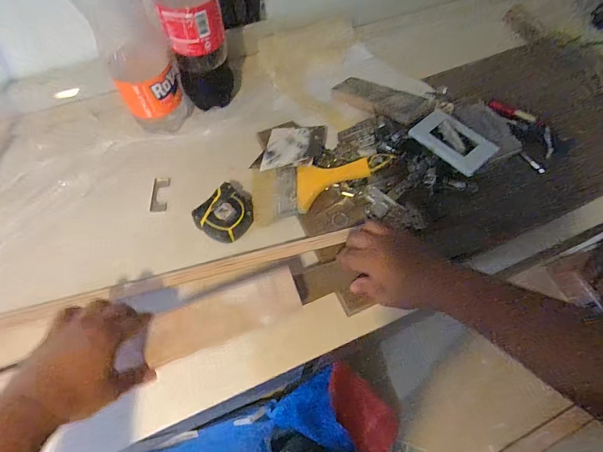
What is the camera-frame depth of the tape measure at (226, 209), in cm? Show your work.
Edges: (205, 234), (249, 194)
Actual size across the view ~ 9.1 cm
Size in pixels = sqrt((249 - 205)**2 + (234 - 194)**2) = 59 px
Focal length ~ 340 px
Depth = focal length * actual size / size in pixels = 340 * 9.1 / 59 = 52.4 cm
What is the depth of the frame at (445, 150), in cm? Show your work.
Edges: (421, 120), (485, 163)
Actual size across the view ~ 12.2 cm
Size in pixels = sqrt((485 - 421)**2 + (163 - 120)**2) = 77 px
Depth = focal length * actual size / size in pixels = 340 * 12.2 / 77 = 53.9 cm
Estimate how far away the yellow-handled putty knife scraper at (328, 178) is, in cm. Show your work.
Edges: (276, 174), (395, 157)
Actual size across the view ~ 17.8 cm
Size in pixels = sqrt((395 - 276)**2 + (174 - 157)**2) = 120 px
Depth = focal length * actual size / size in pixels = 340 * 17.8 / 120 = 50.4 cm
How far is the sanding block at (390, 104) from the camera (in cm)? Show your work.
Edges: (332, 88), (428, 114)
Actual size across the view ~ 17.5 cm
Size in pixels = sqrt((428 - 332)**2 + (114 - 88)**2) = 99 px
Depth = focal length * actual size / size in pixels = 340 * 17.5 / 99 = 60.1 cm
